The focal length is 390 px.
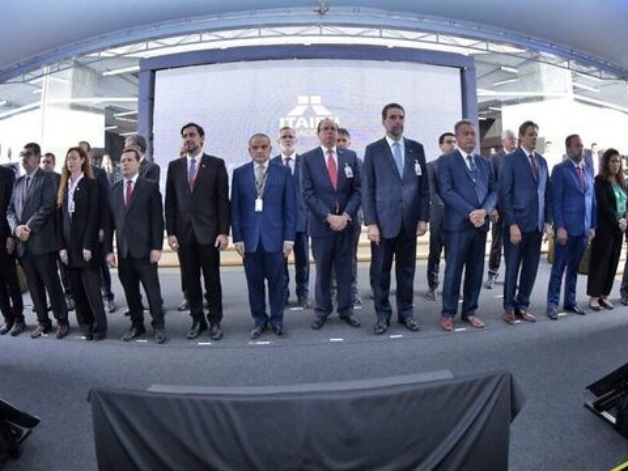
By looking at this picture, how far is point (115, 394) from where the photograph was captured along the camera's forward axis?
3.91ft

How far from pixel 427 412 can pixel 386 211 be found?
148 centimetres

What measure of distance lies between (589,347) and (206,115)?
5.22m

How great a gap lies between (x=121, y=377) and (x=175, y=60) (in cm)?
493

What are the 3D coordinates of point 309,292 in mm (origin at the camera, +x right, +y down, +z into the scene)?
(-38, 537, 3644)

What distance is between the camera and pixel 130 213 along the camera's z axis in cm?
256

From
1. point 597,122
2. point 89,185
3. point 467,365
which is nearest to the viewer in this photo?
point 467,365

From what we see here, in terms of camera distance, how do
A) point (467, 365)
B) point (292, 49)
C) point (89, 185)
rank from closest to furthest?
point (467, 365) → point (89, 185) → point (292, 49)

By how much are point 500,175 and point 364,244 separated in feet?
8.85

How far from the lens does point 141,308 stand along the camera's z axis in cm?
267

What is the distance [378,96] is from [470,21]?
2.00 meters

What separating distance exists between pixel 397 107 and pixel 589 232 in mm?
1828

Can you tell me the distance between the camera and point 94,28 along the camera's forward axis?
3.73m

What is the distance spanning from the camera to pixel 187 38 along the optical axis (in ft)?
20.9

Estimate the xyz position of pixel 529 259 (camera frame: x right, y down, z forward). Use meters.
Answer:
(1.56, 0.18, 2.72)

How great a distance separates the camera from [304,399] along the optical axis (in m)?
1.16

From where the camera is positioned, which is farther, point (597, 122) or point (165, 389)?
point (597, 122)

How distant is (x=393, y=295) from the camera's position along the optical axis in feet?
10.9

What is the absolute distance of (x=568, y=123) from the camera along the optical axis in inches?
332

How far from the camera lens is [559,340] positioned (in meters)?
2.32

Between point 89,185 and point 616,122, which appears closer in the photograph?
point 89,185

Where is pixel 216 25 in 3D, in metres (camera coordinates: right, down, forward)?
(-0.95, -2.05, 3.82)

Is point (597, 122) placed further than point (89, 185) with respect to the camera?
Yes
